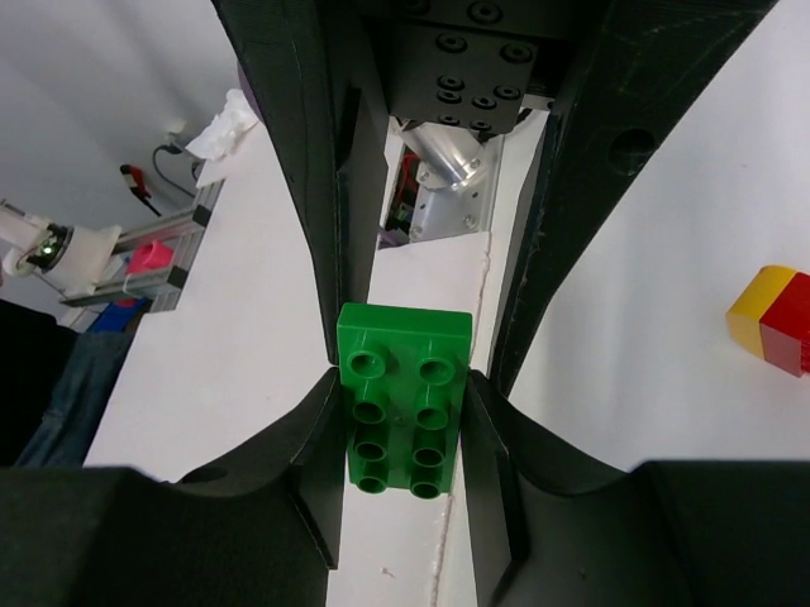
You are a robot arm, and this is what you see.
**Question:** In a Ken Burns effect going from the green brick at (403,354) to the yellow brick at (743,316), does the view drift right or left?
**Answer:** right

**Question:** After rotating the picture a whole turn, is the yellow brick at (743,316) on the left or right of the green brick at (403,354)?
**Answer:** right

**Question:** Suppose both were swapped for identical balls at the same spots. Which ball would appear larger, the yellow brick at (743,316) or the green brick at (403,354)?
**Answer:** the green brick

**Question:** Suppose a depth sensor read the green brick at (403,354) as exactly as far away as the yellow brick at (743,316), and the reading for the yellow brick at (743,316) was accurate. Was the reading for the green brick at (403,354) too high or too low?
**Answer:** too high

